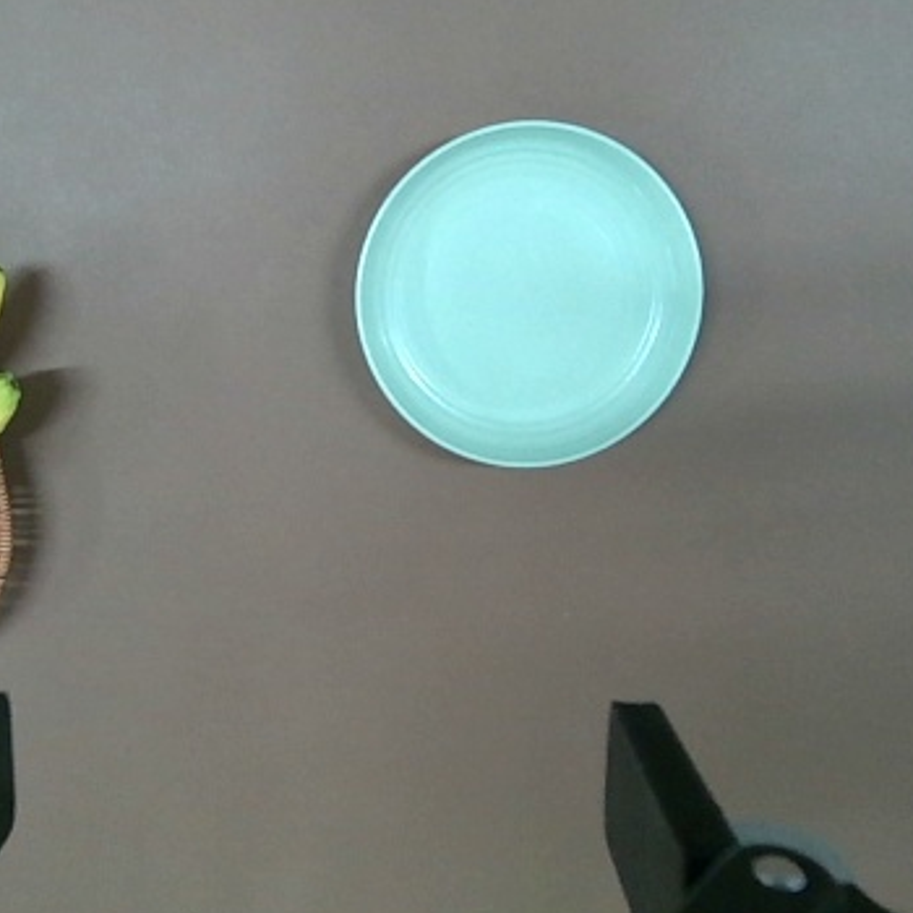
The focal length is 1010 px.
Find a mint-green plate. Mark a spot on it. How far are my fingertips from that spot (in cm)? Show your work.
Where the fingertips would meet: at (312, 758), depth ≈ 16.4 cm
Mint-green plate: at (528, 275), depth ≈ 60.0 cm
Ahead = object depth − fingertip depth = 60.0 − 16.4 = 43.6 cm
Right of the fingertips ≈ 10.1 cm
Down from the fingertips ≈ -12.2 cm
Distance = √(ahead² + right² + down²) = √(43.6² + 10.1² + (-12.2)²) = 46.4 cm
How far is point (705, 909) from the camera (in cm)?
9.9
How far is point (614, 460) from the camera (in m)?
0.623
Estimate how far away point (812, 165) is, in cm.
59.3
